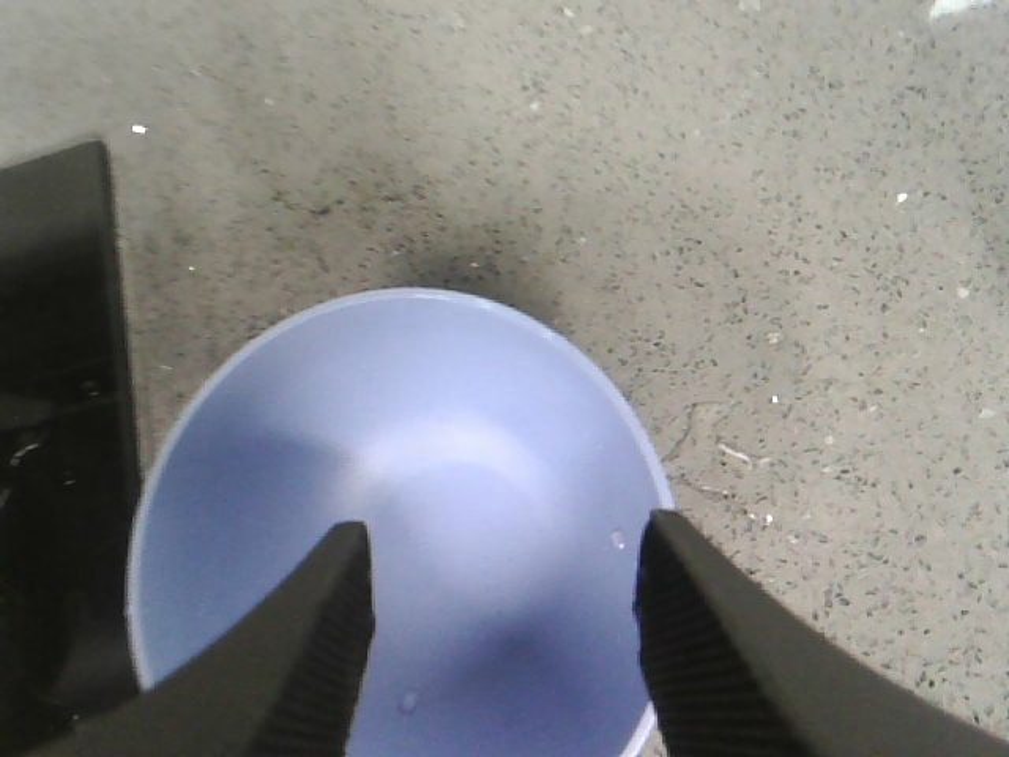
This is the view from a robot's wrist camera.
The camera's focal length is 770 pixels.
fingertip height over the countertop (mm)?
156
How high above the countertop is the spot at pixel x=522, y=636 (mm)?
16
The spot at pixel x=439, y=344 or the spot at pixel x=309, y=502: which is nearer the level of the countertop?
spot at pixel x=309, y=502
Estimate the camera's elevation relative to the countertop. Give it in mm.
276
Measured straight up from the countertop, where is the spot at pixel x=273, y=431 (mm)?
42
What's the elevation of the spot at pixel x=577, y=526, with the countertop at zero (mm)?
19
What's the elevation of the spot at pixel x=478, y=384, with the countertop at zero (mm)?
28
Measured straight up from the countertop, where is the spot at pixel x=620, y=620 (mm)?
37
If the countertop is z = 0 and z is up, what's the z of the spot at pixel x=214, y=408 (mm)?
66
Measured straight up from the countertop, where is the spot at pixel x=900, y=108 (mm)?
0
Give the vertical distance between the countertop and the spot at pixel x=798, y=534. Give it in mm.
0
